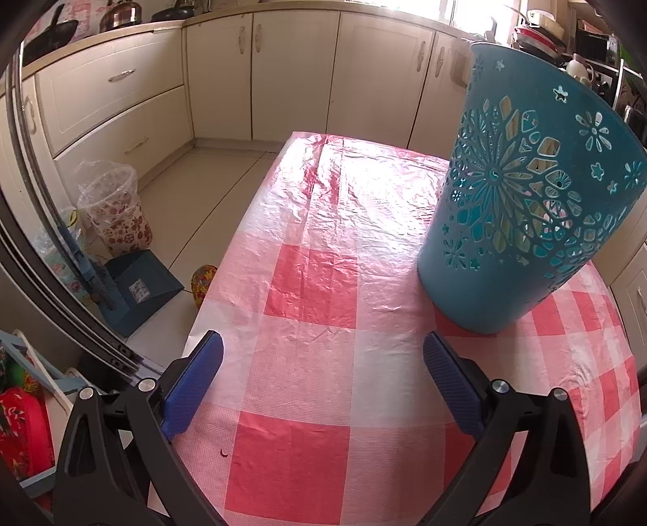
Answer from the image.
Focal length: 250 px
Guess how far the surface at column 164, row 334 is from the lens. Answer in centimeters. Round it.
It's 53 cm away.
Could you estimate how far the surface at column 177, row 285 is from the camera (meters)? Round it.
0.62 m.
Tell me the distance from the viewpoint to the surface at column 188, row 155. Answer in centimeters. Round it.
The depth is 110 cm.
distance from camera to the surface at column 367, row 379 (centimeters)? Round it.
Close to 12 cm.
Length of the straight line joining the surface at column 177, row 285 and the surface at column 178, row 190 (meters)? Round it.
Estimated: 0.53 m.
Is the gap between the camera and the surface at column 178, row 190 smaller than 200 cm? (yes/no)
yes
